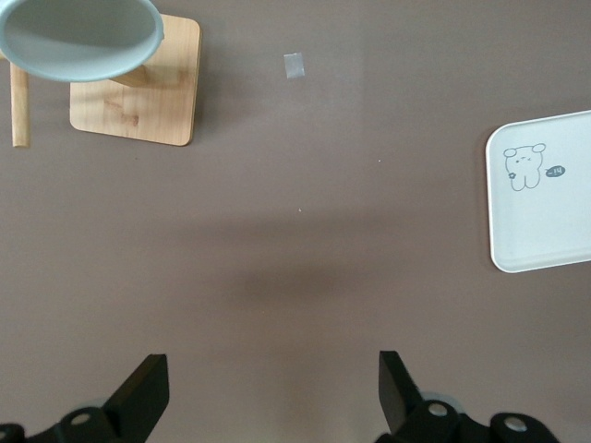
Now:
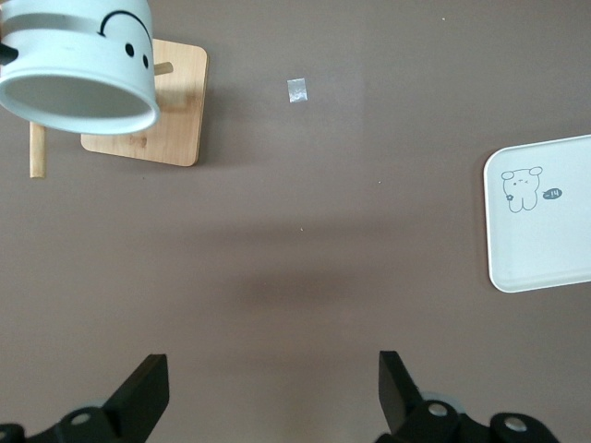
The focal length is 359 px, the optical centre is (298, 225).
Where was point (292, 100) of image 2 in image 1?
[289, 75]
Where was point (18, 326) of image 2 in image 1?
[8, 313]
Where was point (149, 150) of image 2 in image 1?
[141, 129]
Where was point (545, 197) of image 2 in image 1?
[548, 174]
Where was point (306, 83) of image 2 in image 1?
[303, 58]
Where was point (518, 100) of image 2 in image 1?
[521, 74]
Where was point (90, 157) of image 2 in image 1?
[80, 136]
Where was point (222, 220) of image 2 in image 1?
[218, 201]
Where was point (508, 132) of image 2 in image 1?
[511, 108]
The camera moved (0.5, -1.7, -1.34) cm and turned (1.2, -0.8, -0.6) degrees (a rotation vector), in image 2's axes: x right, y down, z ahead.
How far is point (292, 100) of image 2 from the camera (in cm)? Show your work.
Match in image 1: (289, 75)
Lens distortion: small
With the camera's turn undone = (289, 75) rotated by (-1.2, 0.8, 0.6) degrees = (296, 84)
Parallax in y = 84 - 100 = -16 px
Pixels from centre = 84 - 225 = -141 px
Depth = (focal length · move down - pixels from centre · move ahead) / parallax = (359 · (-1.7) - (-141) · (-1.34)) / (-16) = (-610.3 - 188.94) / (-16) = -799.24 / (-16) = 50.0 cm
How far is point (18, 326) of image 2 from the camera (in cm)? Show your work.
Match in image 1: (8, 313)
Lens distortion: small
With the camera's turn undone = (8, 313) rotated by (-1.2, 0.8, 0.6) degrees = (14, 317)
Parallax in y = 317 - 326 = -9 px, too small to triangulate
Estimated depth ≈ 55.5 cm
